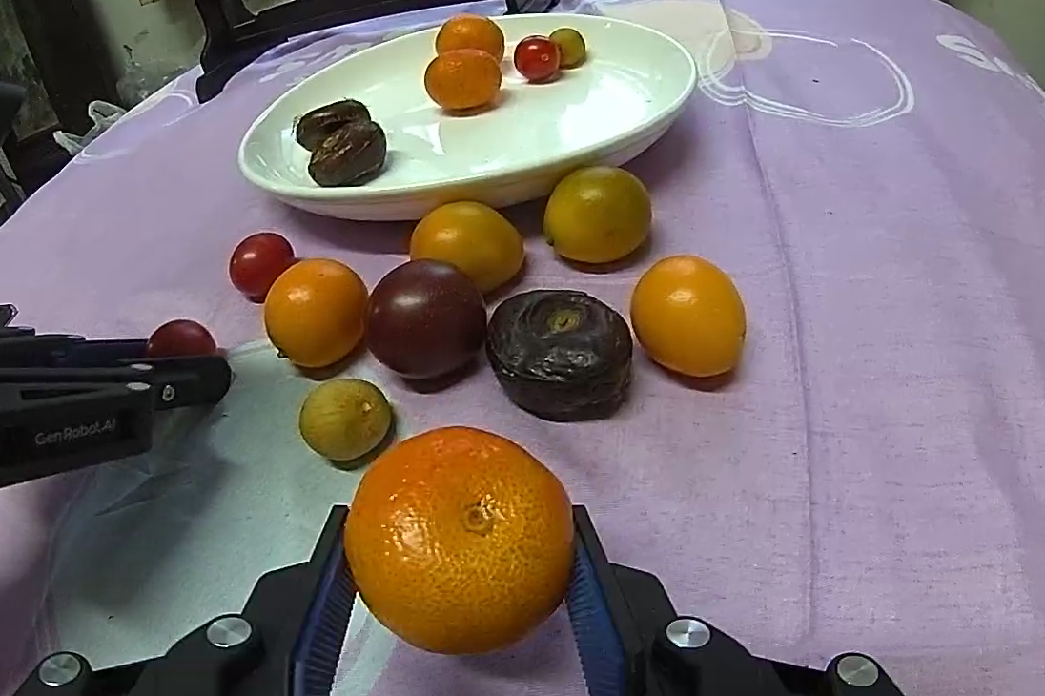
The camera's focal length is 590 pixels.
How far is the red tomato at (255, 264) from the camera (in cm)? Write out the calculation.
Real size ~ 3.0 cm
Edge pixels: (236, 287), (282, 235)
Size in the image = sqrt((282 - 236)**2 + (287 - 235)**2) = 69 px
Distance = focal length * real size / size in the image = 590 * 3.0 / 69 = 25.7 cm
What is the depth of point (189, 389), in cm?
19.3
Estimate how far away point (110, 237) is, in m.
0.35
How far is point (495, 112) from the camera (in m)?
0.32
